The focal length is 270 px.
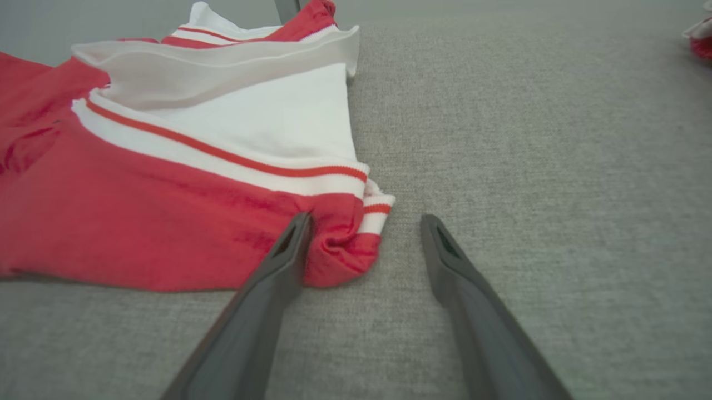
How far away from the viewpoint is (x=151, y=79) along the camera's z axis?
0.146 metres

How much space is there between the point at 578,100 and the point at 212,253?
7.13 inches

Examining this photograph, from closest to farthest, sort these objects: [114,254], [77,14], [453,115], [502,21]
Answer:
[114,254] < [453,115] < [502,21] < [77,14]

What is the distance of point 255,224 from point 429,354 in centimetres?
7.3

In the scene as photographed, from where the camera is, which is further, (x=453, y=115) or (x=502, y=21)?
(x=502, y=21)

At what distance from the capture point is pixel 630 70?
14.6 centimetres

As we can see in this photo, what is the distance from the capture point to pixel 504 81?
152 mm

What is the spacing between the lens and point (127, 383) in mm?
82

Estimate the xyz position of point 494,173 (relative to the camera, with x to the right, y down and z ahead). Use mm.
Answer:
(57, -10, 111)

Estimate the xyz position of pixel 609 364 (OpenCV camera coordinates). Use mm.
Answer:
(68, 44, 69)

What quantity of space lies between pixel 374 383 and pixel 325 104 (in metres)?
0.120

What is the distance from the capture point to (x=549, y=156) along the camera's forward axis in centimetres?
11.3

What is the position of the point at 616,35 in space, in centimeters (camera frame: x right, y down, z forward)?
(17.8, -11.1, 17.5)

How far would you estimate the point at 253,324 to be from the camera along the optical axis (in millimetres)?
65

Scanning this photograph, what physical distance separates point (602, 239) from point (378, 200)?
7.7 cm

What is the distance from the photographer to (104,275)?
0.331ft

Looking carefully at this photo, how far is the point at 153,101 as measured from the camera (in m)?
0.150

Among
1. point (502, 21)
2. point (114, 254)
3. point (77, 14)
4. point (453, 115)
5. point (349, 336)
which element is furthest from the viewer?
point (77, 14)

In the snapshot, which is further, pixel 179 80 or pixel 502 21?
pixel 502 21

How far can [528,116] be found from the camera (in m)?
0.130

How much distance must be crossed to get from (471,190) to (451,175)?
0.034 feet

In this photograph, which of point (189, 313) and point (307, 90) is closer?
point (189, 313)

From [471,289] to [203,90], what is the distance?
16.4cm
